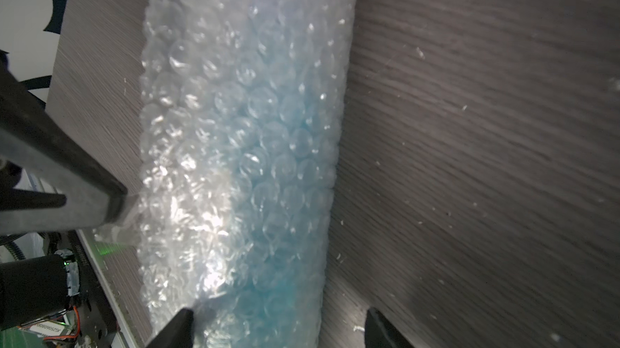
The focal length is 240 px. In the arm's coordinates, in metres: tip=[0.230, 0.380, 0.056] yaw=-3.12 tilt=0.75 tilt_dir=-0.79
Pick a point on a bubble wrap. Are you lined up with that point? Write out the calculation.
Bubble wrap: pixel (249, 35)
Spot straight below the gripper: (324, 287)
Offset right in the picture ≈ 0.006 m (measured parallel to the ground, though from here the point appears left of the landing spot)
Offset up in the picture ≈ 0.091 m
Picture right, in the arm's axes = (cos(yaw), sin(yaw)) = (cos(-3.12), sin(-3.12)) = (-1.000, -0.022)
Picture up, in the arm's axes = (-sin(yaw), cos(yaw)) = (0.022, -1.000)
Move = offset right · picture right + offset up · picture up = 0.006 · (-1.000, -0.022) + 0.091 · (0.022, -1.000) = (-0.004, -0.091) m
Target = tip + move = (0.230, 0.380) + (-0.004, -0.091) = (0.226, 0.289) m
Distance to move = √((-0.004)² + (-0.091)²) = 0.091 m
Lined up (within 0.02 m)? 0.091 ≥ 0.02, so no
